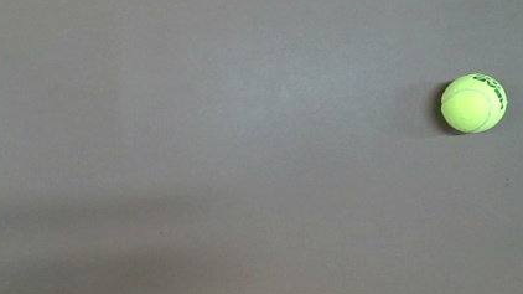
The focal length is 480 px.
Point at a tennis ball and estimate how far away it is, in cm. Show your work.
Location: (475, 98)
Endpoints: (474, 73), (474, 132)
Apparent size = 132 - 73 = 59 px
Actual size ≈ 6.5 cm
Distance from the camera = focal length · actual size / apparent size = 480 · 6.5 / 59 = 52.9 cm
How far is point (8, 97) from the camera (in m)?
0.588
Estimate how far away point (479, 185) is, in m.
0.587
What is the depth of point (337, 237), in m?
0.596
